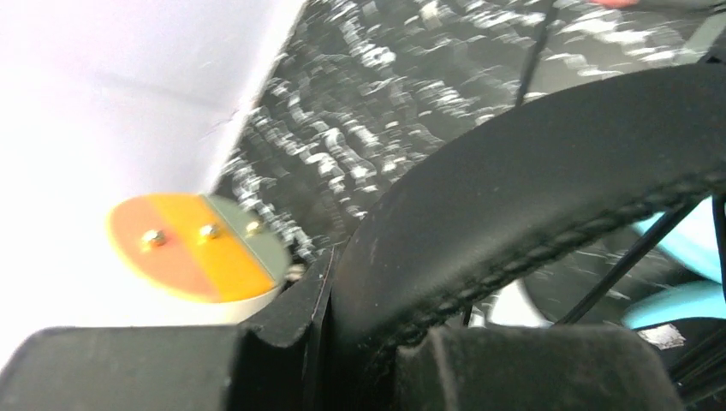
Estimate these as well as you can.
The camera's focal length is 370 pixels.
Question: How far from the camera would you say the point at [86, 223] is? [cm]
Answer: 62.4

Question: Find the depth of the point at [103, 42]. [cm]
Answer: 47.6

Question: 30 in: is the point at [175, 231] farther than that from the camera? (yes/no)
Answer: No.

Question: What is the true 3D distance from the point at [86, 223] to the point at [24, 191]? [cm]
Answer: 10.9

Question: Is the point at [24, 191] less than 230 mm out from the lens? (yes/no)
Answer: No.

